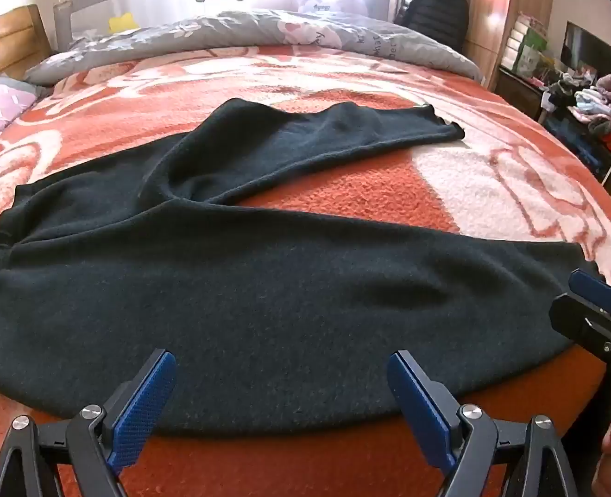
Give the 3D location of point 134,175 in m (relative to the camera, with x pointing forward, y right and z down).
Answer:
(0.296, -0.206, -0.094)

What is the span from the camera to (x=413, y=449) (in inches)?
5.84

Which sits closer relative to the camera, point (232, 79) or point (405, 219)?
point (405, 219)

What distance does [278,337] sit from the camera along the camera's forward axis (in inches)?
7.06

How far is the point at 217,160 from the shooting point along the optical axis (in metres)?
0.305

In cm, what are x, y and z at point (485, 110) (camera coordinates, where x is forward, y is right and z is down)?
(66.0, 54.7, -42.2)

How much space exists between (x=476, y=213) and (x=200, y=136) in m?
0.346

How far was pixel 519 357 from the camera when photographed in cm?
17.6

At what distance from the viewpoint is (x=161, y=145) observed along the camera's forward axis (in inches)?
13.05

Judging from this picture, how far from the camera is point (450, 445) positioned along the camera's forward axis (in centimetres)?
6.0

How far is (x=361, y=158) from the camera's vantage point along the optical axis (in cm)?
34.0

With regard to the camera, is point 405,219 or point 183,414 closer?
point 183,414

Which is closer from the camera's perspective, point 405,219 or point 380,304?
point 380,304

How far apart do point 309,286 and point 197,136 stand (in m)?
0.218

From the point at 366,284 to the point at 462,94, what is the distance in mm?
869

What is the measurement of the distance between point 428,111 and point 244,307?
1.661 ft

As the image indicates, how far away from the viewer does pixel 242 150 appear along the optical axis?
32.4cm
